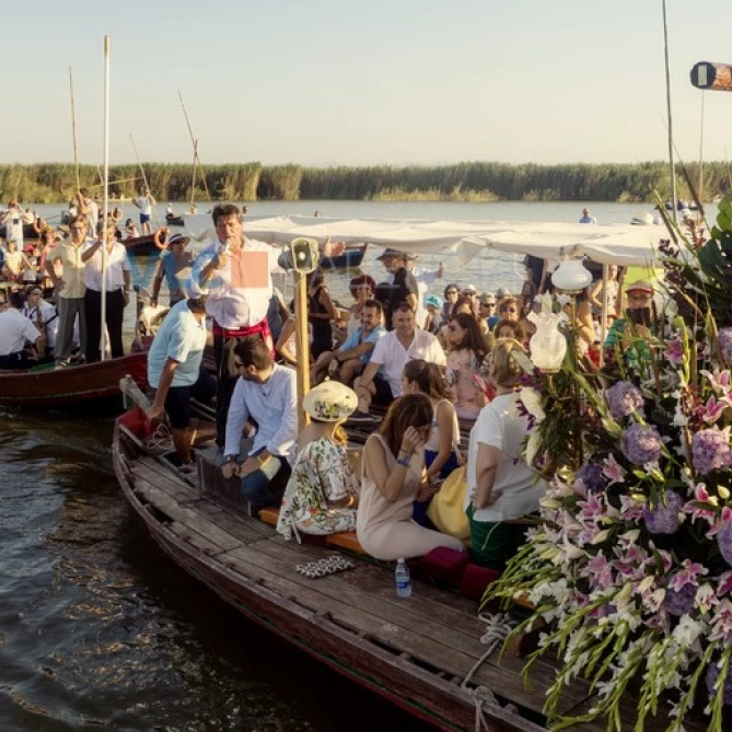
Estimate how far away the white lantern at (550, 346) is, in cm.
362.7
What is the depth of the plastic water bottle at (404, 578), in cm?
519.1
